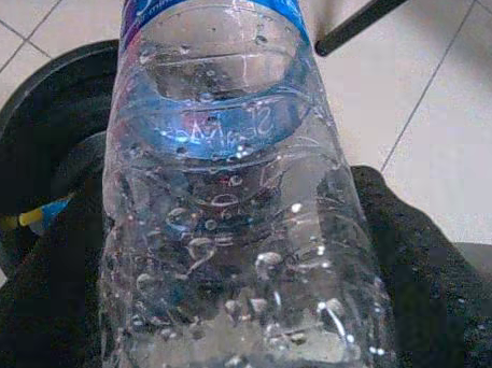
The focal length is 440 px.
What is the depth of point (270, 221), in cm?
7.0
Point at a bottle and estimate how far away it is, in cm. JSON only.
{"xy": [244, 301], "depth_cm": 6.4}
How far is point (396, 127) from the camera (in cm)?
69.1
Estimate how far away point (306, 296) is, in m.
0.06
